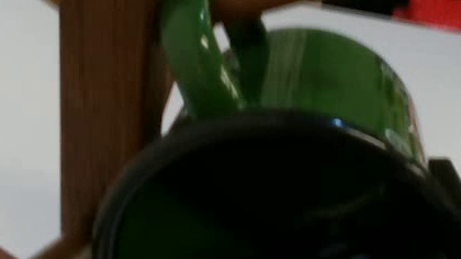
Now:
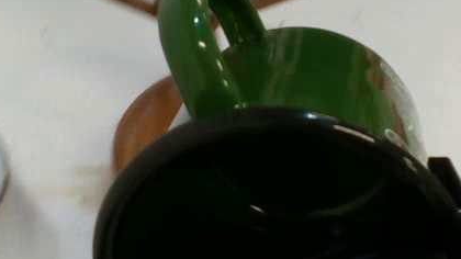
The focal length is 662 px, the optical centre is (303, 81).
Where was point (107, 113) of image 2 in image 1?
out of view
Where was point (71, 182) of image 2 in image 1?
out of view
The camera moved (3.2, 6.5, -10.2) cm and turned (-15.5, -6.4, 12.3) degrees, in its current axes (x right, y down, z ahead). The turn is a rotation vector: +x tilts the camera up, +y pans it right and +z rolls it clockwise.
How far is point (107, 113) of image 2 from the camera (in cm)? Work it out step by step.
In image 1: out of view, so can't triangulate
Depth ≈ 51.4 cm
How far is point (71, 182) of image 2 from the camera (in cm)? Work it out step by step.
In image 1: out of view, so can't triangulate
Depth ≈ 47.3 cm
